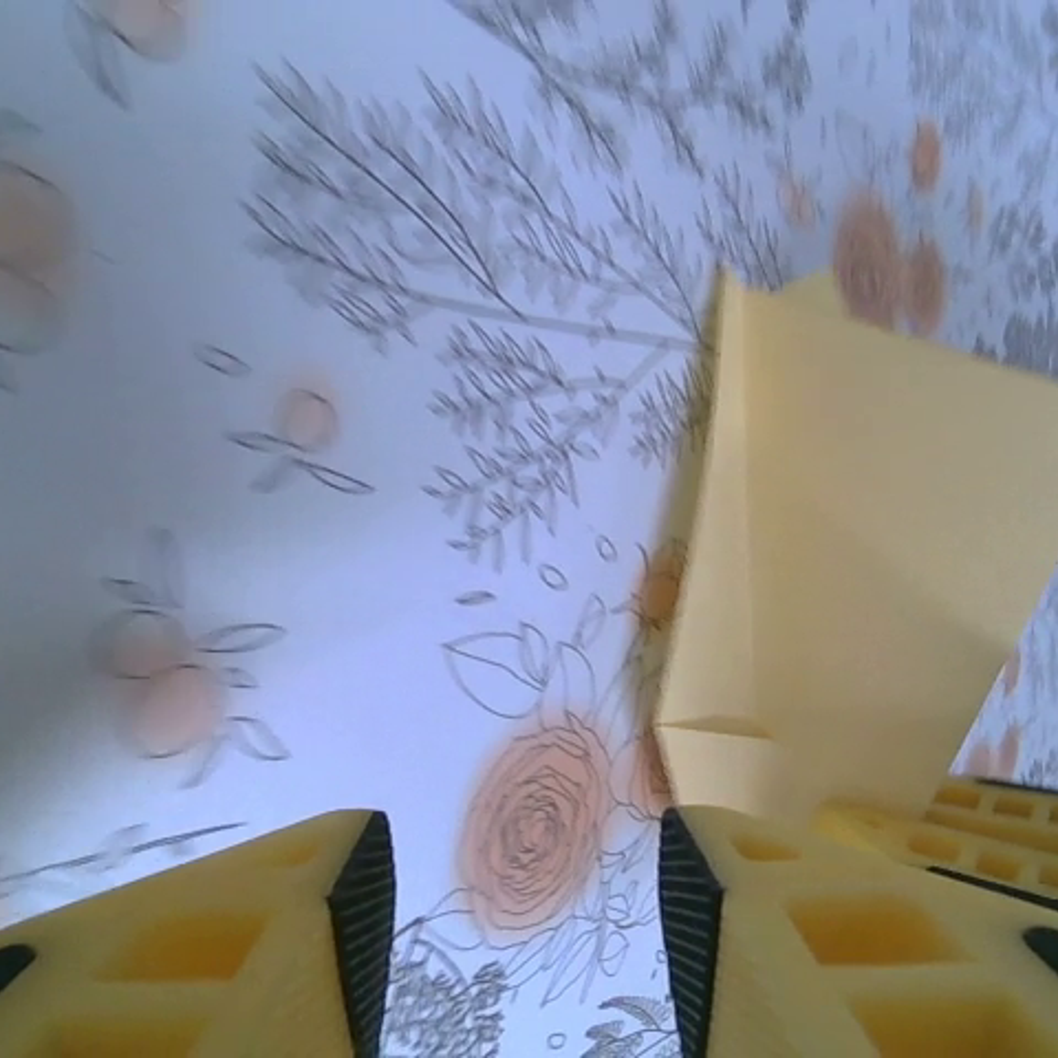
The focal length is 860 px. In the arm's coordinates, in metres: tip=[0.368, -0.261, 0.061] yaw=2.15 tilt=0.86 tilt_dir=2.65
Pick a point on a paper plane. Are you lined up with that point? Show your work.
Paper plane: at (880, 554)
Where the gripper would land, going straight down: (310, 753)
Error right in the picture ≈ 0.125 m
Error up in the picture ≈ 0.020 m
Picture right, in the arm's axes = (cos(yaw), sin(yaw)) = (cos(2.15), sin(2.15)) = (-0.547, 0.837)
Picture up, in the arm's axes = (-sin(yaw), cos(yaw)) = (-0.837, -0.547)
Move = error right · picture right + error up · picture up = 0.125 · (-0.547, 0.837) + 0.020 · (-0.837, -0.547) = (-0.085, 0.094) m
Target = tip + move = (0.368, -0.261) + (-0.085, 0.094) = (0.283, -0.167) m
Length of the move = √((-0.085)² + 0.094²) = 0.127 m
Lined up (within 0.02 m)? 0.127 ≥ 0.02, so no
